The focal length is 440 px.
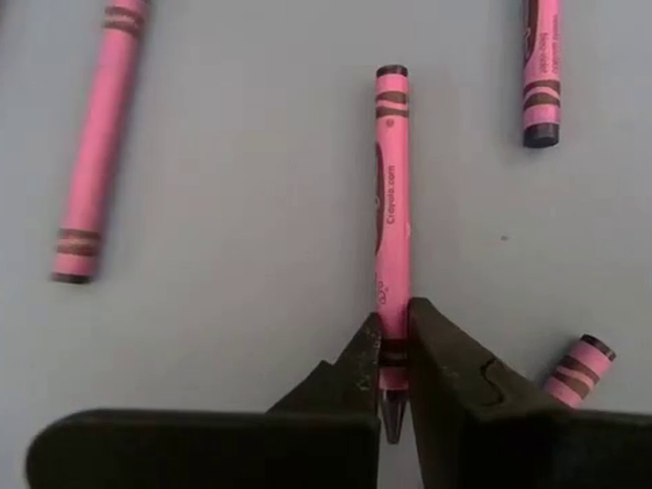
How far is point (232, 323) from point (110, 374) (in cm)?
3.4

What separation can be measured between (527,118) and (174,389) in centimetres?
11.1

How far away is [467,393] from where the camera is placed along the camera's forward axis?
0.062m

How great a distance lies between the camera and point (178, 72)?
12.0 centimetres

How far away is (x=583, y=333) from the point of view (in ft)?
0.345

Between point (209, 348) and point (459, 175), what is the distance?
0.254ft

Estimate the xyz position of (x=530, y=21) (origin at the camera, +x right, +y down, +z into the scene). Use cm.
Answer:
(5.2, -5.6, 10.9)

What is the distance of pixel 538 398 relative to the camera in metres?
0.061

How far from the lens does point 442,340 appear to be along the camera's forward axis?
0.270ft

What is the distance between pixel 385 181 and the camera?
0.104m

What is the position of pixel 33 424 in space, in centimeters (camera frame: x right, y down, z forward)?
(-7.6, 4.7, 11.3)

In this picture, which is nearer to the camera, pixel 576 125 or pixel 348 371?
pixel 348 371

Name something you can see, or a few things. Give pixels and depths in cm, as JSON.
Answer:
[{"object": "pink crayon", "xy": [391, 204], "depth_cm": 10.4}]

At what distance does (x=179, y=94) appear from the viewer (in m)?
0.120

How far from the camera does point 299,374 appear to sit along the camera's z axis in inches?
4.31

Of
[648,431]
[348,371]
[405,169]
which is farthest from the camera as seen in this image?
[405,169]

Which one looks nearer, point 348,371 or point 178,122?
point 348,371

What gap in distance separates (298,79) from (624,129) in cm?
8.5
